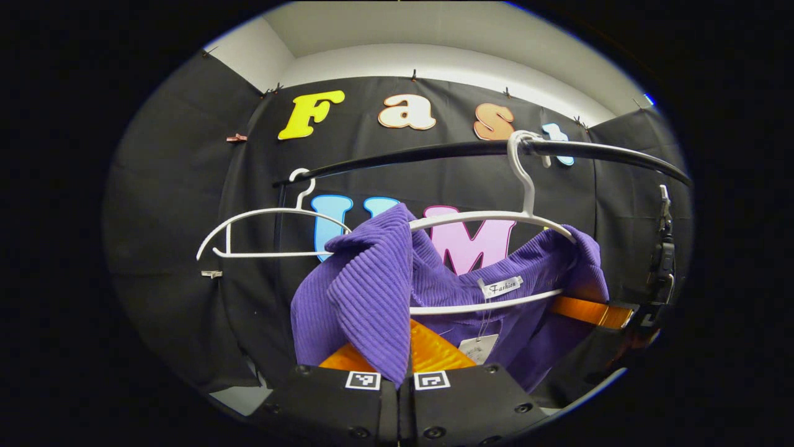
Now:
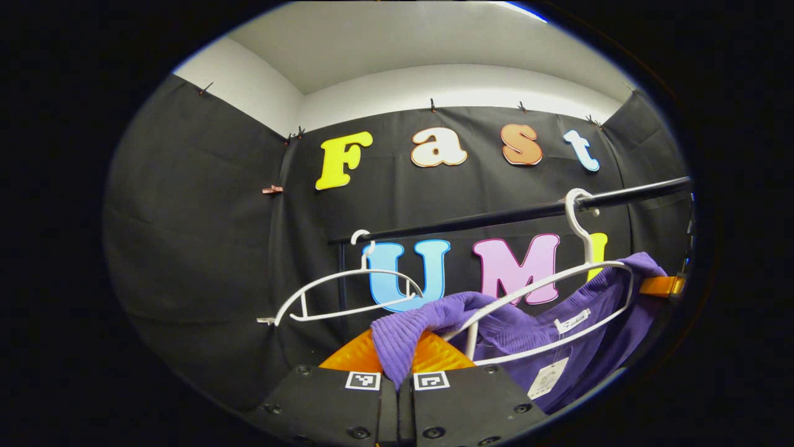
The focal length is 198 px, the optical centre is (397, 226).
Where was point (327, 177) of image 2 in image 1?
[291, 128]
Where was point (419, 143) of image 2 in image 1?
[390, 105]
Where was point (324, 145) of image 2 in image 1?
[296, 100]
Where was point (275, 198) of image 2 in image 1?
[237, 146]
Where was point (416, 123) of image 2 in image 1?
[392, 89]
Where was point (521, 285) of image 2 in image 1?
[470, 261]
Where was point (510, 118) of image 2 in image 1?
[490, 99]
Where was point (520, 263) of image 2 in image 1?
[471, 236]
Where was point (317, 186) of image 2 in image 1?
[280, 136]
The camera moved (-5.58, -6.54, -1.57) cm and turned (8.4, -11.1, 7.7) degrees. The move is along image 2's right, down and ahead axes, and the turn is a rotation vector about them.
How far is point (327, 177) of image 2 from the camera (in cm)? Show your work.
Same point in image 1: (291, 128)
Lens distortion: too large to triangulate
Depth ≈ 89.8 cm
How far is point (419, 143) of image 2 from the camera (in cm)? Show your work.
Same point in image 1: (390, 105)
Lens distortion: too large to triangulate
Depth ≈ 82.0 cm
